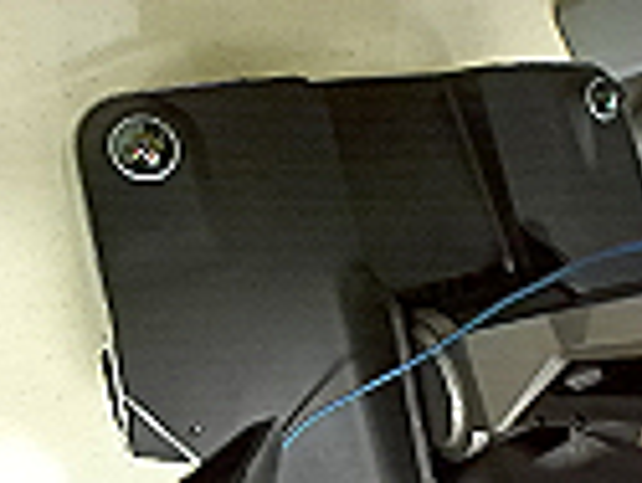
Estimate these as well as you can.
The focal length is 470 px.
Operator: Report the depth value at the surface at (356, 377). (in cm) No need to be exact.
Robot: 42 cm
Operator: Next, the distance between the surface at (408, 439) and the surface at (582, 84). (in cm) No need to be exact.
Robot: 47 cm
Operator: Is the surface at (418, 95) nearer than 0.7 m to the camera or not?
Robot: yes
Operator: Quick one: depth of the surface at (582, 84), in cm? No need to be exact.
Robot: 56 cm
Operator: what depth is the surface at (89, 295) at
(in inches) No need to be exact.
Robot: 26 in
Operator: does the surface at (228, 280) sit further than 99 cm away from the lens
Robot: no
